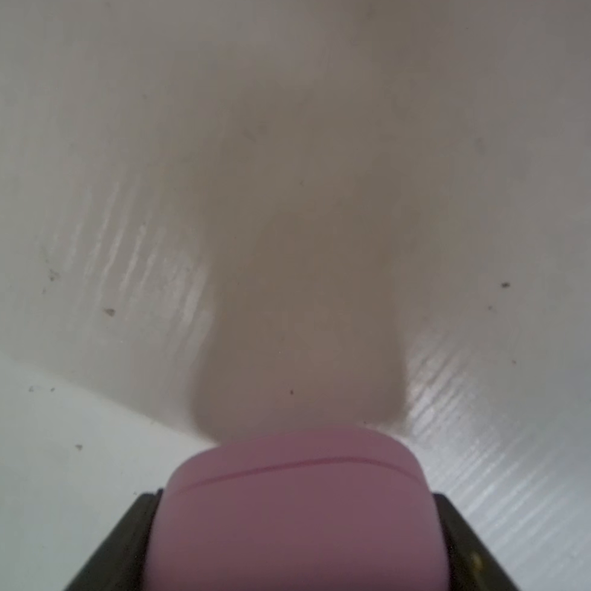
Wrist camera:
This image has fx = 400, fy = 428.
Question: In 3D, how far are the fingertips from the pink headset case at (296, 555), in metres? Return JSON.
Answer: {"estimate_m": 0.031}

